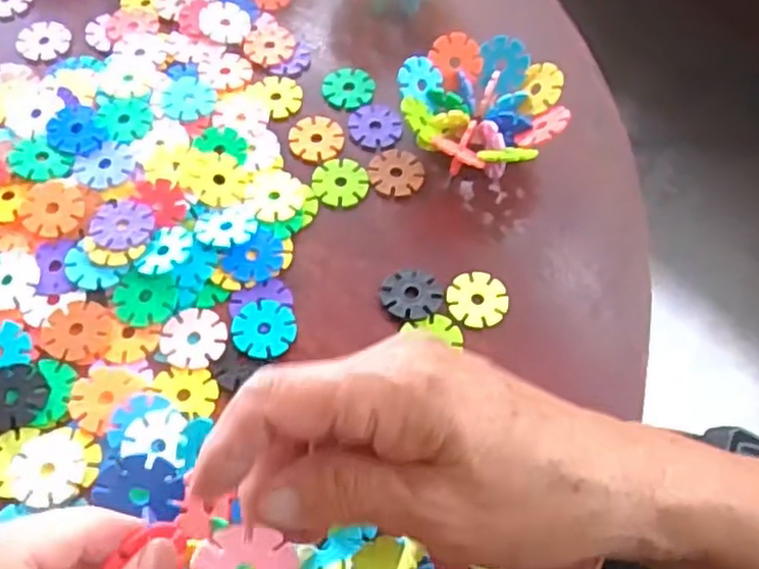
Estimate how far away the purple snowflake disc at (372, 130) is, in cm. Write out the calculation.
Edges: (347, 127), (403, 127)
True span: about 3.3 cm
Apparent span = 403 - 347 = 56 px
Focal length: about 720 px
Depth = focal length * true span / apparent span = 720 * 3.3 / 56 = 42.4 cm
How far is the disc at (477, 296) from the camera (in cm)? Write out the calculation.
Edges: (445, 300), (509, 300)
True span: about 3.3 cm
Apparent span = 509 - 445 = 64 px
Depth = focal length * true span / apparent span = 720 * 3.3 / 64 = 37.1 cm
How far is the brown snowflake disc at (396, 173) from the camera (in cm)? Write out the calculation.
Edges: (367, 172), (425, 172)
True span: about 3.3 cm
Apparent span = 425 - 367 = 58 px
Depth = focal length * true span / apparent span = 720 * 3.3 / 58 = 41.0 cm
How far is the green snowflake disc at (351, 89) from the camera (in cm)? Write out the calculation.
Edges: (321, 89), (375, 89)
True span: about 3.3 cm
Apparent span = 375 - 321 = 54 px
Depth = focal length * true span / apparent span = 720 * 3.3 / 54 = 44.0 cm
